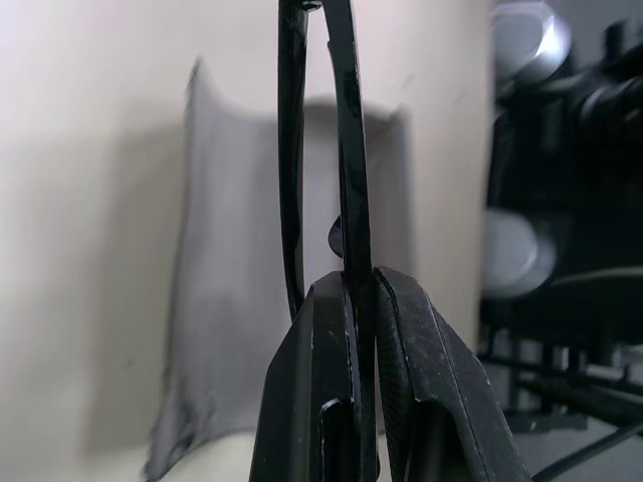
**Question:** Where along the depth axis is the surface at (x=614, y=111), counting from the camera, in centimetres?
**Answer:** 33.4

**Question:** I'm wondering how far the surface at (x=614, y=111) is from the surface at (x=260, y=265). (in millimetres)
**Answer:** 340

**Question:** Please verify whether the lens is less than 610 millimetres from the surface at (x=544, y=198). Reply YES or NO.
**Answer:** YES

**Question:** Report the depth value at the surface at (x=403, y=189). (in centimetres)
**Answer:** 21.5

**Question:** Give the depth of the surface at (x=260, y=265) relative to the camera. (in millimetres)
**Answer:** 182

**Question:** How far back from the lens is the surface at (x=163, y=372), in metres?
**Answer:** 0.164

